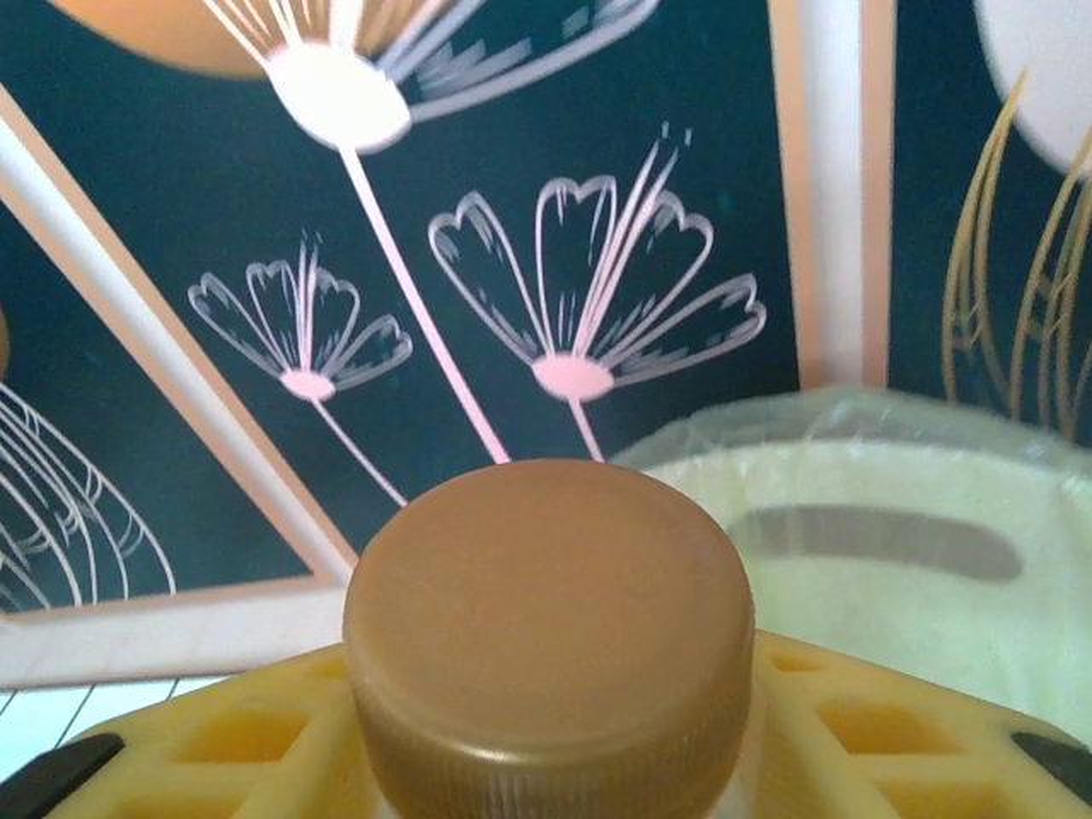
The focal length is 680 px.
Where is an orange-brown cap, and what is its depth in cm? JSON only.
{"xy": [551, 613], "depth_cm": 6.7}
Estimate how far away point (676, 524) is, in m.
0.077
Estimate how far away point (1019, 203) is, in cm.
28.2
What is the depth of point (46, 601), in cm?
55.5
